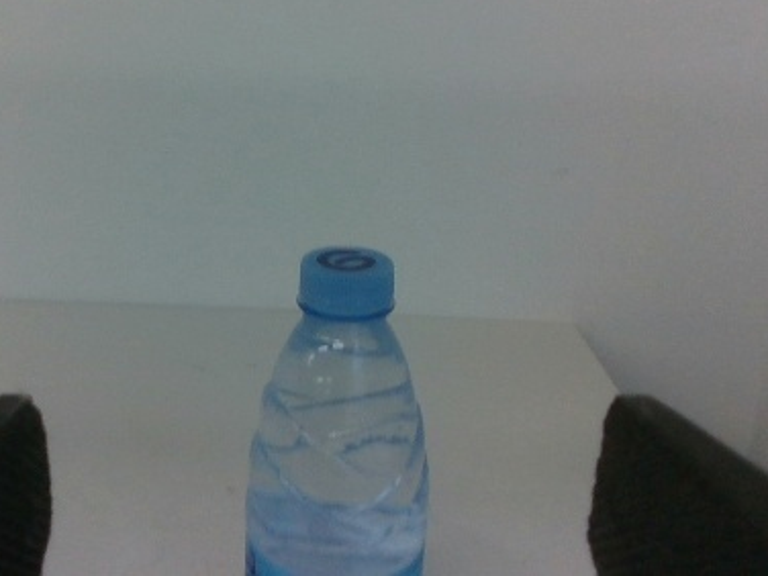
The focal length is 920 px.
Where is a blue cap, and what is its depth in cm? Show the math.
Position in the image: (346, 276)
Edges: (301, 282), (393, 282)
Apparent size = 393 - 301 = 92 px
Real size ≈ 3.0 cm
Distance from the camera = focal length * real size / apparent size = 920 * 3.0 / 92 = 30.0 cm
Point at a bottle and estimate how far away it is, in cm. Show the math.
Position in the image: (342, 470)
Edges: (262, 411), (419, 411)
Apparent size = 419 - 262 = 157 px
Real size ≈ 5.3 cm
Distance from the camera = focal length * real size / apparent size = 920 * 5.3 / 157 = 31.1 cm
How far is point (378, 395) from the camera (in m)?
0.300
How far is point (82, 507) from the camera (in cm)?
43.8
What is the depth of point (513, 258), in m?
0.638
